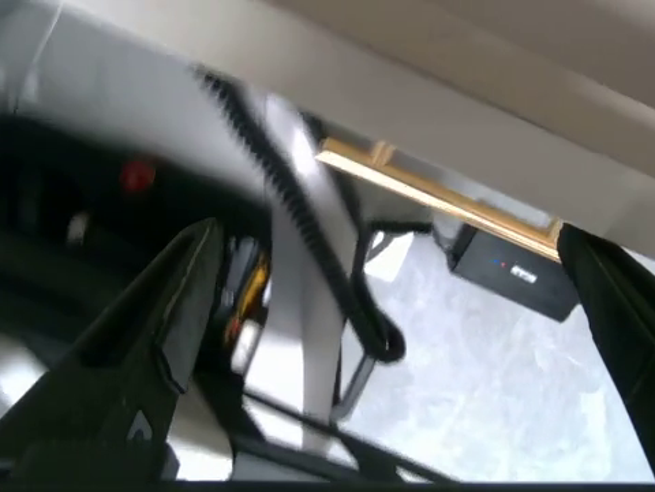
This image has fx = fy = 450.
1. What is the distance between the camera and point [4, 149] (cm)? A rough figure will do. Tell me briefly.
Point [4, 149] is at a depth of 44 centimeters.
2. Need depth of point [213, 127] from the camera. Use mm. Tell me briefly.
Point [213, 127] is at a depth of 395 millimeters.
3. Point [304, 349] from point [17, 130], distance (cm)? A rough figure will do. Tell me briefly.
Measured in 3D, the distance from point [304, 349] to point [17, 130] is 35 centimeters.
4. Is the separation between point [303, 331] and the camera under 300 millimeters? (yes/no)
No.
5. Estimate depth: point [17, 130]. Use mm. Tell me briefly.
Point [17, 130] sits 428 millimeters from the camera.
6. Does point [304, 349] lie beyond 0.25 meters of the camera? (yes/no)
Yes.
